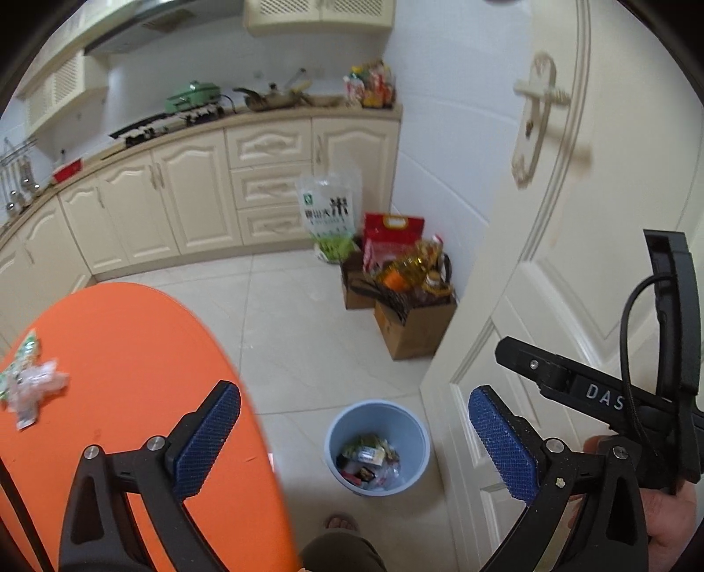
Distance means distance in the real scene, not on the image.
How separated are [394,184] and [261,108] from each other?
0.839 meters

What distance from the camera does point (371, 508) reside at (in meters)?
0.702

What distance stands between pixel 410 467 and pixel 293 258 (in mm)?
1269

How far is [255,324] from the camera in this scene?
47.75 inches

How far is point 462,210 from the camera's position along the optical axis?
81.7cm

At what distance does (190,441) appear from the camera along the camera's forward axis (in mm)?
74

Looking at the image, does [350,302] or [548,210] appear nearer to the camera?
[548,210]

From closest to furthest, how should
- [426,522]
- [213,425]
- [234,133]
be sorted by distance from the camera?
[213,425]
[426,522]
[234,133]

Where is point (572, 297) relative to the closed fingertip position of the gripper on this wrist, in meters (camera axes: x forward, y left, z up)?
(0.196, -0.323, 0.057)

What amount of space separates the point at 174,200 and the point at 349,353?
122.0 cm

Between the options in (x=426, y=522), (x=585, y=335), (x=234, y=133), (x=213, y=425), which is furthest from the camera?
(x=234, y=133)

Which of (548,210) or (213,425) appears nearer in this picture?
(213,425)

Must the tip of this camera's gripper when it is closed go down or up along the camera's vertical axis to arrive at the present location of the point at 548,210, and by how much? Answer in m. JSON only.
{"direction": "up", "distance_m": 0.195}

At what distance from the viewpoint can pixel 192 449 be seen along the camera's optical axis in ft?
0.241

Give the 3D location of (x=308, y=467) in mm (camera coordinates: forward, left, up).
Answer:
(793, 151, -500)

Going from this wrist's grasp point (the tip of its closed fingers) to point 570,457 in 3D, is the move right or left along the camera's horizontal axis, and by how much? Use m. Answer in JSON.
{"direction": "right", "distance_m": 0.071}

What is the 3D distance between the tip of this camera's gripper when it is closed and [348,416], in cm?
62.5

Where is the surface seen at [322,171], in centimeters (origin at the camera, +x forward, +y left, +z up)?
(128.1, 16.7, 70.8)

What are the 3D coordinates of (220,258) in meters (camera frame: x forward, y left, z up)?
(1.516, 0.807, 0.319)

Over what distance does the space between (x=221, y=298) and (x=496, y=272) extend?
4.151 ft

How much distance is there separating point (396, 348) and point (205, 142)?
4.289 ft

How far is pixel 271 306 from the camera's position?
1.304 metres

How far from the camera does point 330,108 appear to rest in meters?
1.074

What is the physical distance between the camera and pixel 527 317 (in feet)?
1.392

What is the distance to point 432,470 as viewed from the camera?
793 mm

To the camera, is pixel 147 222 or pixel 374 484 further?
pixel 147 222

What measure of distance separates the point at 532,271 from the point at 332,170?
3.834 ft
